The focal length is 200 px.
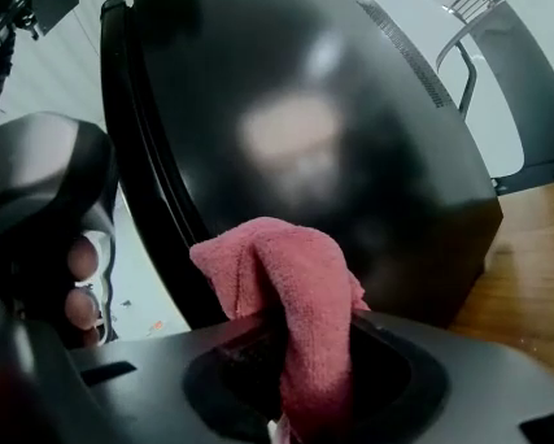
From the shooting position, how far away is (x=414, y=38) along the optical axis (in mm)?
1061

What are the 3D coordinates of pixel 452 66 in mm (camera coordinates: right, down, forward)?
(937, -883, 626)

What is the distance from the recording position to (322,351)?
0.076 meters

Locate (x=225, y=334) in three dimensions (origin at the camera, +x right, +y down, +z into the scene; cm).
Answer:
(-2.2, 4.5, 7.5)

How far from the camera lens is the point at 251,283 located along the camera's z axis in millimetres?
100

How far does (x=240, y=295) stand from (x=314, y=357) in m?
0.048

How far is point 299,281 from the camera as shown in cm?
8.2

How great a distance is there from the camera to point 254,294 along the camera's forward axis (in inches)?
3.97

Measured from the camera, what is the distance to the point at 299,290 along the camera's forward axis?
0.081 meters

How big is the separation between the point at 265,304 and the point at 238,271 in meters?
0.022

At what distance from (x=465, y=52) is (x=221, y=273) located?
138.0 cm

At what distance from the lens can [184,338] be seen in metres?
0.072

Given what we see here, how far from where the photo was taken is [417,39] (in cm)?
106.8

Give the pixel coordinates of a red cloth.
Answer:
[279, 273]

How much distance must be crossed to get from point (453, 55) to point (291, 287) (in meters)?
1.406
